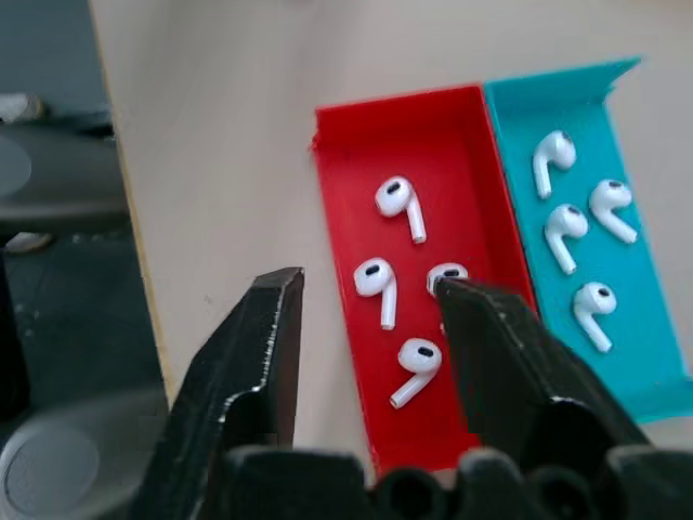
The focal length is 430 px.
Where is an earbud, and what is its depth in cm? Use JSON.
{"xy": [419, 356], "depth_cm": 18.2}
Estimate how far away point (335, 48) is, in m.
0.223
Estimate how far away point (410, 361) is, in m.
0.183
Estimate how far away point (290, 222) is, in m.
0.207
